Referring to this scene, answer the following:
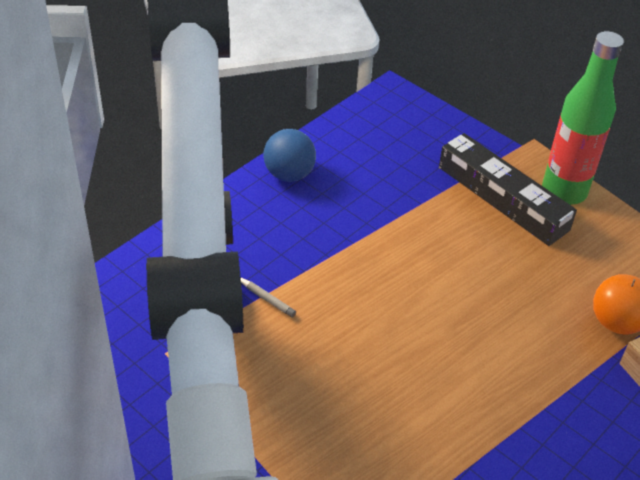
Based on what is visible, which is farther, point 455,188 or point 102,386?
point 455,188

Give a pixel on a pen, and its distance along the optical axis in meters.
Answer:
(269, 298), 1.117 meters

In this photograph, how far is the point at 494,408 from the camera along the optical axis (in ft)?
3.399

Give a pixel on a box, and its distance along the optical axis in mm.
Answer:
(507, 189), 1214 mm

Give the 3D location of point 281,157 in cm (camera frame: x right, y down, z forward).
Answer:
(-4.8, -10.2, 121.8)

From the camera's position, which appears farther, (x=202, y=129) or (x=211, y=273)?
(x=202, y=129)

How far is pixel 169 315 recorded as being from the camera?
0.646m

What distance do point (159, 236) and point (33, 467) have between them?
65.1cm

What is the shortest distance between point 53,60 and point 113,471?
0.383 meters

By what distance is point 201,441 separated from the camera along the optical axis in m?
0.607

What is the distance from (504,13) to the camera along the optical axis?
2.893 meters

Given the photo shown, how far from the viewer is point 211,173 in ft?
2.299

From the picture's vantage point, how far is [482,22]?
112.47 inches

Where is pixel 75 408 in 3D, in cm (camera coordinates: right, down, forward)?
(-16.5, 11.4, 66.5)

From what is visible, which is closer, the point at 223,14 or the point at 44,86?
the point at 44,86

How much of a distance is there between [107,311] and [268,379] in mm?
204

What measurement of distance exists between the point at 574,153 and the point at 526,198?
3.10 inches

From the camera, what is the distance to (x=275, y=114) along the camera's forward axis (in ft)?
8.303

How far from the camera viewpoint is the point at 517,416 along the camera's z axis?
3.380 feet
